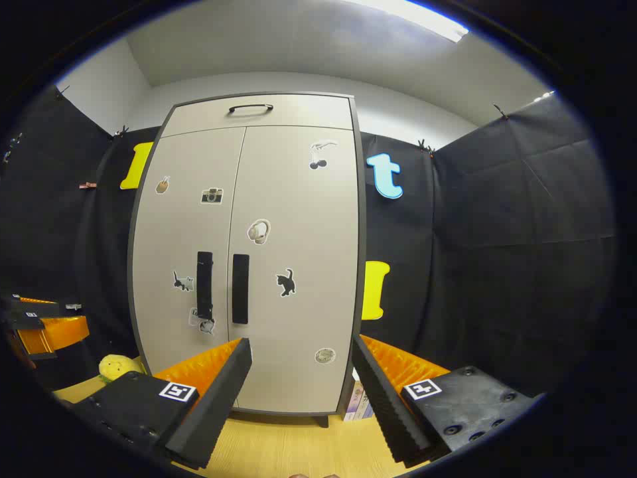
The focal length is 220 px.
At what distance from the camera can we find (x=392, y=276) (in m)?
0.90

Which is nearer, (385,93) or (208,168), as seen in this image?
(208,168)

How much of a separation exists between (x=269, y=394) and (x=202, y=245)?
407mm

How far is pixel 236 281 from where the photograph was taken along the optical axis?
13.71 inches

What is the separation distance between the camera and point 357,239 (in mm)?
413

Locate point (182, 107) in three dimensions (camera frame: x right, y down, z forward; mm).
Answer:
(-382, -445, 408)

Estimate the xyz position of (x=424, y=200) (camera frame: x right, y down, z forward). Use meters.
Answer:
(0.540, -0.218, 0.961)

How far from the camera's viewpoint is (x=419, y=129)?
1.44 metres

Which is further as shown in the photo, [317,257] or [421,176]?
[421,176]

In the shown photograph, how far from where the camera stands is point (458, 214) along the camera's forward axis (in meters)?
0.78

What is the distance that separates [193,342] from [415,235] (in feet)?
3.19

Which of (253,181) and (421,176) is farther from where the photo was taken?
(421,176)

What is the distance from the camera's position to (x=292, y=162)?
0.42 meters

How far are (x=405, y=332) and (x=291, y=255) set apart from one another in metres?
0.82

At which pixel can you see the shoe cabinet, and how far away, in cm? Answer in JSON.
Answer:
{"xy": [245, 265], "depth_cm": 35.2}

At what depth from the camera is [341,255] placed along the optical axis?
0.41 m

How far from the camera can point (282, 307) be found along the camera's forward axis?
0.38m

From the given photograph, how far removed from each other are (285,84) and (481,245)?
1758mm

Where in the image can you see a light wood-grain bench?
[284, 451]
